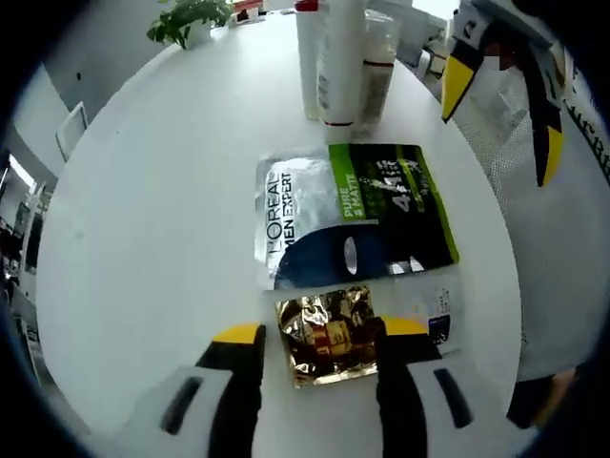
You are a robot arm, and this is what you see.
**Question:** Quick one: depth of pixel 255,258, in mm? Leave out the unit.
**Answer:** 138

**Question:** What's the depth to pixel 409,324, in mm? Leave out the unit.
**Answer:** 79

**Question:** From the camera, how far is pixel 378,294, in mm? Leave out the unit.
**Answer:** 126

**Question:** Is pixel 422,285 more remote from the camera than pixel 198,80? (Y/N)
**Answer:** N

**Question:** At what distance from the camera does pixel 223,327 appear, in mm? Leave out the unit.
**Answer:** 121

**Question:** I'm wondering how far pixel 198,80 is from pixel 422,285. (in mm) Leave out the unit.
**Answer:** 465

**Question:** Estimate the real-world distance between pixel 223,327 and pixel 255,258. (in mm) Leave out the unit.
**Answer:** 57

